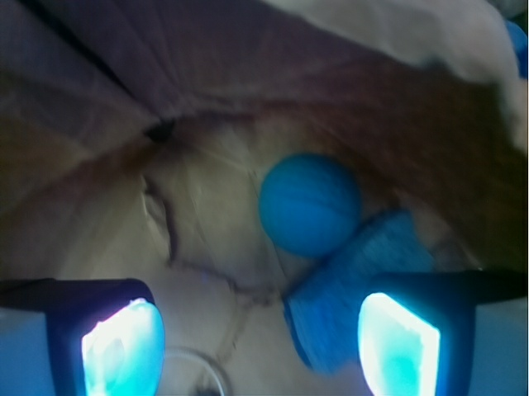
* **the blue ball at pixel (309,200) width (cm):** 3.9
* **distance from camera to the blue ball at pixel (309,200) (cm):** 10.0
